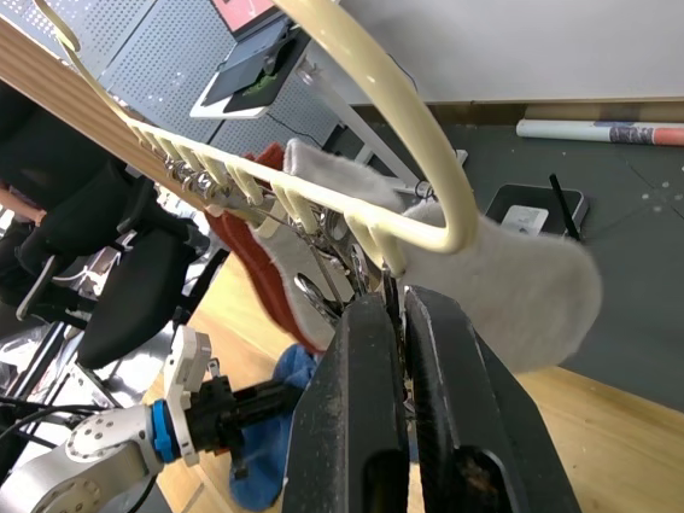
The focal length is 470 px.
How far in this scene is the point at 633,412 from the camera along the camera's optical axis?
29.1cm

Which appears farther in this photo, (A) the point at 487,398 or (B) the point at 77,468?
(B) the point at 77,468

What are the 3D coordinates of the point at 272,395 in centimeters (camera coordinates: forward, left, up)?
(44.2, 6.5, -13.0)

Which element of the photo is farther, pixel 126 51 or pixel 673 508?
pixel 126 51

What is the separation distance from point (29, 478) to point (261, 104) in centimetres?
86.0

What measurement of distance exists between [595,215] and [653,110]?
266mm

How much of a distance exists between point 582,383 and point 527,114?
111.1 centimetres

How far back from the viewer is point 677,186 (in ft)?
3.193

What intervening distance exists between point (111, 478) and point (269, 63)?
3.073 ft

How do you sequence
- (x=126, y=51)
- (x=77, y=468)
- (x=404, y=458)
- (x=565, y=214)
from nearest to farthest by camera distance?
(x=404, y=458)
(x=77, y=468)
(x=565, y=214)
(x=126, y=51)

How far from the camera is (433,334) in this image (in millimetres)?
76

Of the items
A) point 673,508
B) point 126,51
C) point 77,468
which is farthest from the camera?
point 126,51

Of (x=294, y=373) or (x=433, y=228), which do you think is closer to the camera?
(x=433, y=228)

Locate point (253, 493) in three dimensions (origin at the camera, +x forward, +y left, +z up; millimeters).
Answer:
(405, 75, -203)

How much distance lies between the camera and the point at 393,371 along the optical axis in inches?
2.77

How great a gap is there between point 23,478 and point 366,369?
392 millimetres

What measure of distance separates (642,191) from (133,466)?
1.087m

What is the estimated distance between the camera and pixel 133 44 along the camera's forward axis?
146.5 cm

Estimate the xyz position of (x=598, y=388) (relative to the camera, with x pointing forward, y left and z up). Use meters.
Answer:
(0.311, -0.173, -0.089)

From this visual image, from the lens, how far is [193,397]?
1.362 feet

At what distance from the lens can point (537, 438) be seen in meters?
0.062

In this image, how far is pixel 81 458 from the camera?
1.193ft

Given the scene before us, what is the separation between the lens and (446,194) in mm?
81
